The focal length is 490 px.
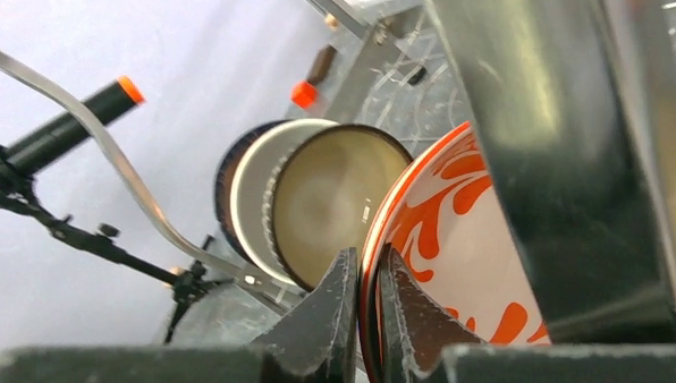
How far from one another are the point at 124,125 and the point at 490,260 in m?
0.68

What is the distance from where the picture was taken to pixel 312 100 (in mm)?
709

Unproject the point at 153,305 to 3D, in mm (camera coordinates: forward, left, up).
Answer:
(793, 289, -181)

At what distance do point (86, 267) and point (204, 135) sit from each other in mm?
260

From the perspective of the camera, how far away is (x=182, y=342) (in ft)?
2.08

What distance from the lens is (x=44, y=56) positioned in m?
0.68

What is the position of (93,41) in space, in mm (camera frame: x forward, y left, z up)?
(703, 334, 206)

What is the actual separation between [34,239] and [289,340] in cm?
74.7

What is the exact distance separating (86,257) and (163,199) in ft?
0.44

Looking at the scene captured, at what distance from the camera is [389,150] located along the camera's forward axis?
32.8cm

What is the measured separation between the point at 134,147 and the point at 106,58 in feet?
0.42

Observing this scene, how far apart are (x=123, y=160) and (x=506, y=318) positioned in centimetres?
30.1

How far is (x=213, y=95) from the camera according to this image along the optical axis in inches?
31.11

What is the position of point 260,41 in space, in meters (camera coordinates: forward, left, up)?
(0.812, 0.124, 0.244)

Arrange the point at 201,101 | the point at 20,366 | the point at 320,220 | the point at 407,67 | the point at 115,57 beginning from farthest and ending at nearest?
the point at 201,101
the point at 115,57
the point at 407,67
the point at 320,220
the point at 20,366

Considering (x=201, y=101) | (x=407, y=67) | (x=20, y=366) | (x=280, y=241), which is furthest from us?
(x=201, y=101)

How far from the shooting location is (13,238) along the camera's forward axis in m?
0.69

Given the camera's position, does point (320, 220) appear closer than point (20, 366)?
No

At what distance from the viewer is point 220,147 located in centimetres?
80.8

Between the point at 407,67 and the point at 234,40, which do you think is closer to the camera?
the point at 407,67

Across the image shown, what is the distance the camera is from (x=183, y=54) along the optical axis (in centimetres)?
76.0

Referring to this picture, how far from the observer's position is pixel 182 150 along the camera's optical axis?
0.78 meters

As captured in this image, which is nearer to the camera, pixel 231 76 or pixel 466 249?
pixel 466 249
